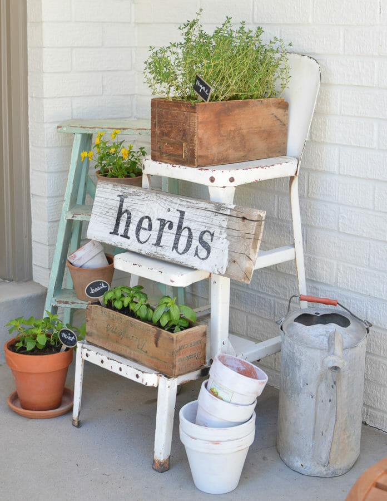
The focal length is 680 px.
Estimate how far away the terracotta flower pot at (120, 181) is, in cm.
262.3
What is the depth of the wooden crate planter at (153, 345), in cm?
216.2
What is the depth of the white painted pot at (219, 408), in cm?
201.6
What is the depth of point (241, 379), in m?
2.002
